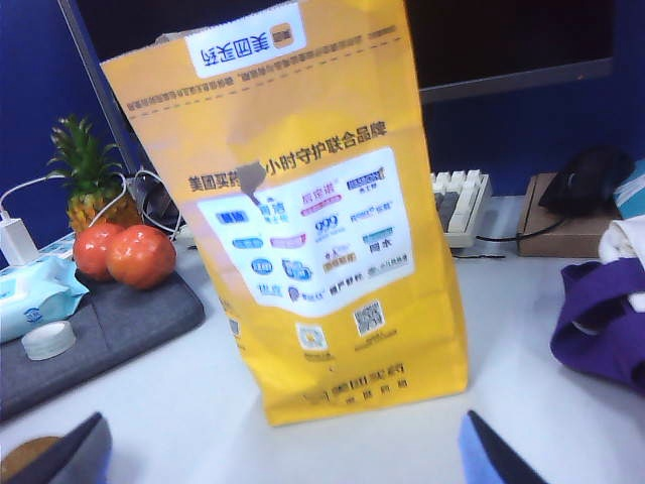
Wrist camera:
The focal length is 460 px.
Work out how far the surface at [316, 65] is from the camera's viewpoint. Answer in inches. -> 8.5 inches
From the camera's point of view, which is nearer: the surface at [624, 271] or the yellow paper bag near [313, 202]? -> The yellow paper bag near [313, 202]
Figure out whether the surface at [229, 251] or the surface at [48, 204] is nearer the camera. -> The surface at [229, 251]
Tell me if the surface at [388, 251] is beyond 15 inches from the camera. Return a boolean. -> False
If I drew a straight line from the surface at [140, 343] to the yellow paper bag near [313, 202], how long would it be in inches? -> 12.4 inches
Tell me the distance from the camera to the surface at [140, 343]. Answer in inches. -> 18.5 inches
